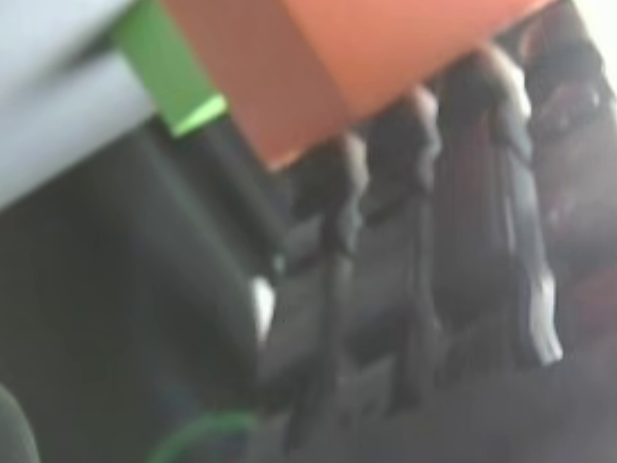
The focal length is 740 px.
Q1. Compare the depth of the point at 435,55 and the point at 87,272. Which is farther?
A1. the point at 87,272

Q2. Depth estimate for the point at 177,296, please.
A2. about 0.866 metres

Q3. what is distance of the point at 177,215 to the camera
A3. about 0.882 metres

Q4. When you look at this photo, can you tell me which of the two, the point at 376,71 or the point at 193,242, is positioned farther away from the camera that took it?
A4. the point at 193,242

Q5. How far apart, point to point, are the point at 435,55 and the point at 376,71?
A5. about 0.014 metres

Q6. Quick check: how far is the point at 87,272 from the point at 177,215?
A6. about 0.122 metres

Q7. Give the depth of the point at 186,172 relative to the camera.
A7. about 0.895 metres

Q8. how far between the point at 193,242 and the point at 177,296
A8. about 0.067 metres

